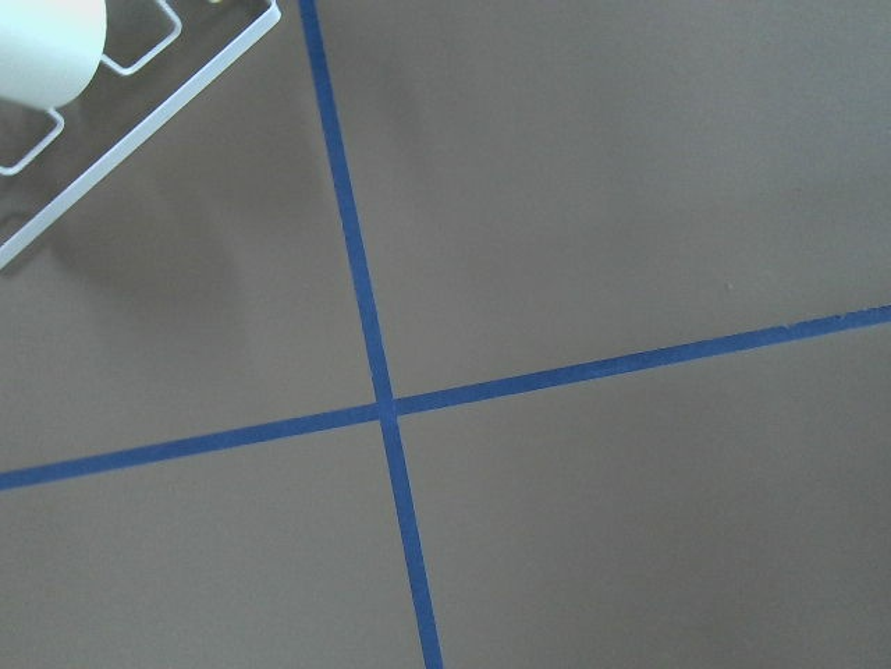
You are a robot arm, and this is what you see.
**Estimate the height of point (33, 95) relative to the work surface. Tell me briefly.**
It's 8.5 cm up.

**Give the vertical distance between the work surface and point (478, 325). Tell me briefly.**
It's 0.0 cm up.

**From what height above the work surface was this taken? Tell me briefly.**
The camera is at 36.8 cm.

